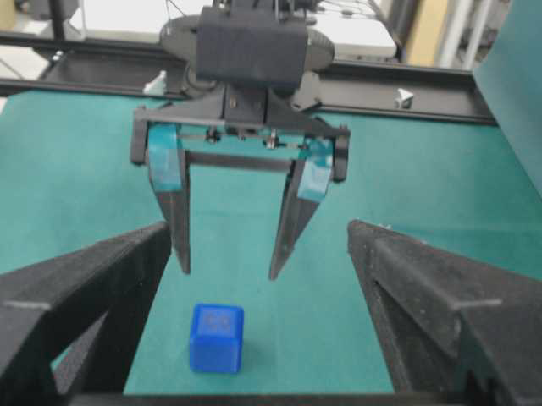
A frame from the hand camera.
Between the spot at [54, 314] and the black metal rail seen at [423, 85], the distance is 82.7 cm.
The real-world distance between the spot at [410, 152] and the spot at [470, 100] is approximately 19.3 cm.
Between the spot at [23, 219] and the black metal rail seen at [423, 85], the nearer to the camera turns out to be the spot at [23, 219].
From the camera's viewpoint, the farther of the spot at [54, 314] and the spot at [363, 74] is the spot at [363, 74].
